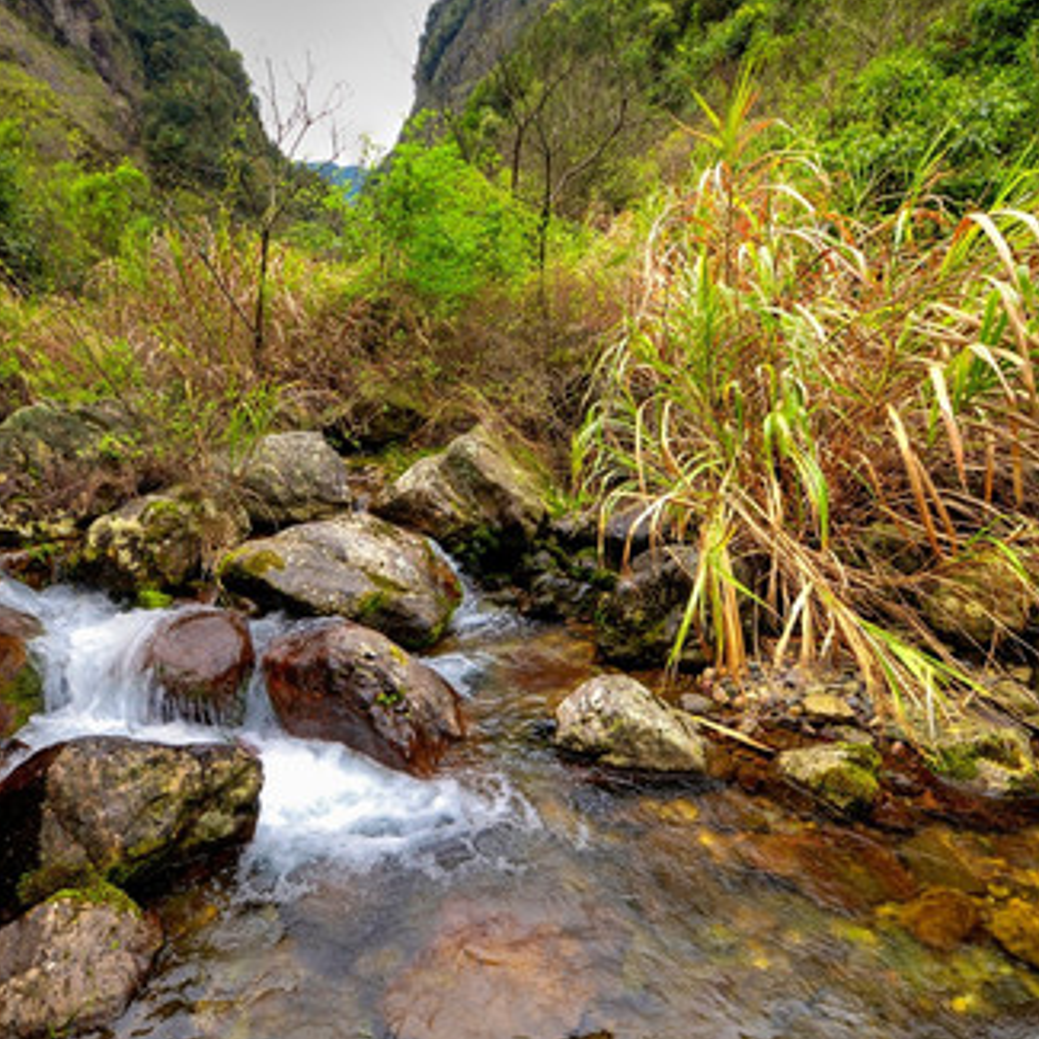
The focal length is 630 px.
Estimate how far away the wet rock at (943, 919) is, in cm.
195.8
